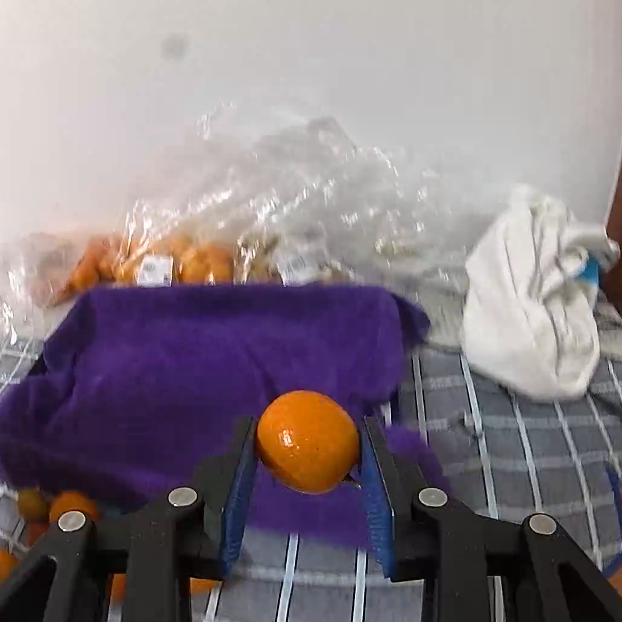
Operator: If a claw at its widest opening fit the white cloth seen at 528,332 with no room to spare, could it pick up the large orange seen at 307,440? Format: JSON
Robot: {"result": "yes"}
Operator: In the picture, is moving to the fuzzy purple towel seen at 140,386 from the centre a move away from or towards the right edge? Format: JSON
Robot: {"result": "away from"}
